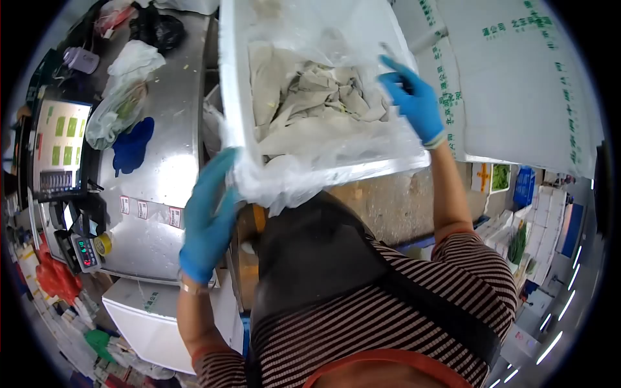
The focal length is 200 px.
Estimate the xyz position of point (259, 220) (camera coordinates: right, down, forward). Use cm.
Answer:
(-34.3, 20.7, 140.7)

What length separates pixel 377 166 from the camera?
38.6 centimetres

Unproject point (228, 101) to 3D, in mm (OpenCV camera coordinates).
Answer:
(-145, -168, 323)

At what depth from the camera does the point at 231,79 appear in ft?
1.021

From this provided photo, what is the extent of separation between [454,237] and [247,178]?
1.205 feet

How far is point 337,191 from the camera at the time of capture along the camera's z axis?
58.18 inches

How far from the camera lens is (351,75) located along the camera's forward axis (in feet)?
1.879

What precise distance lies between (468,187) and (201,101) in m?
2.484

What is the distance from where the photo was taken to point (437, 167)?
29.2 centimetres

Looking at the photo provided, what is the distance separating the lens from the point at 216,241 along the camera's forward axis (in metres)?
0.220

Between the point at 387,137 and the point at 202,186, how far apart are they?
0.380 metres

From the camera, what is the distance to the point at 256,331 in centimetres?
22.0

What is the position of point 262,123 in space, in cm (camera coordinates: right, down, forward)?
(-13.7, -21.2, 58.4)

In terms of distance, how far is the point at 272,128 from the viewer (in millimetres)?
543

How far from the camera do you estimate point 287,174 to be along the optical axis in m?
0.347
